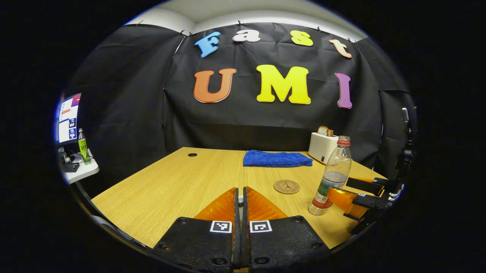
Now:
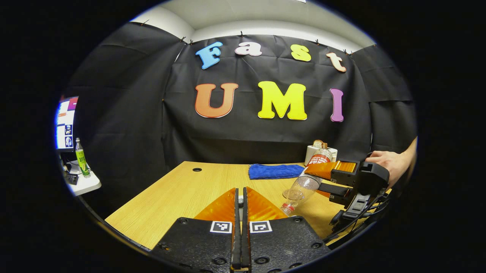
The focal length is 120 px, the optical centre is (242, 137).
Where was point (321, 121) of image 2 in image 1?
[326, 106]
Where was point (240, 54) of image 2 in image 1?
[238, 41]
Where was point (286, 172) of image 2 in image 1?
[284, 160]
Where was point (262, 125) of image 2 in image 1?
[262, 109]
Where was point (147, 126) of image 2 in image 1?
[148, 115]
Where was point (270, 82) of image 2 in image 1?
[270, 65]
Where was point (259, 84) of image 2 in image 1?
[258, 67]
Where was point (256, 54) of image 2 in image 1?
[254, 40]
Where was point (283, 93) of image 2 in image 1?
[283, 76]
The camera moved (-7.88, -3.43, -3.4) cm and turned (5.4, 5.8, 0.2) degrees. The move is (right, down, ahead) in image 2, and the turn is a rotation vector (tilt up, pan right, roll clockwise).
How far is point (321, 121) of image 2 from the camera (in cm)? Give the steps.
In image 1: (326, 106)
Lens distortion: too large to triangulate
Depth by eye: about 67.2 cm
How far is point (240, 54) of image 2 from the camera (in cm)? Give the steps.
In image 1: (238, 41)
Lens distortion: too large to triangulate
Depth by eye: about 71.7 cm
